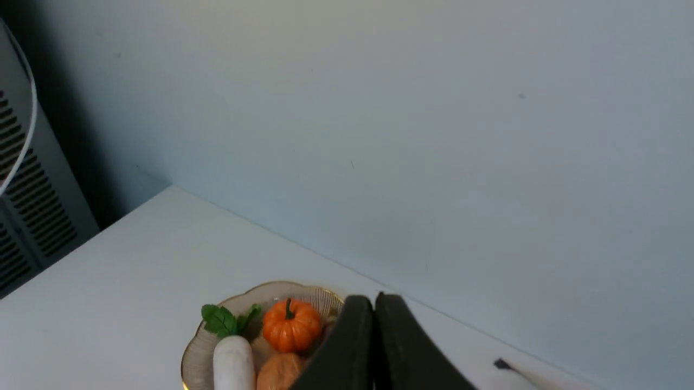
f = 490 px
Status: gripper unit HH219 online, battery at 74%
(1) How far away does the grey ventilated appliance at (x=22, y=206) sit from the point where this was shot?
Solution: 38.3 inches.
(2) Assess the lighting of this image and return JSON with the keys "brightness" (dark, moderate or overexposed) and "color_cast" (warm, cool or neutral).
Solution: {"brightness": "moderate", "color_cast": "cool"}
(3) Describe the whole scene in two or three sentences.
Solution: A pale work surface meets a plain, light bluish-grey wall, with a grey slatted unit at the left edge. Near the bottom, a rimmed dish holds what look like vegetables, including an orange pumpkin and a white root with green leaves. The dark gripper reaches in from the bottom edge and partly covers the dish.
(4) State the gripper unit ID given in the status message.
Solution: HH219
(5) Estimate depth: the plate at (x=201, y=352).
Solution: 27.1 inches.
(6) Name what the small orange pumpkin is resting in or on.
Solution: A round, rimmed plate
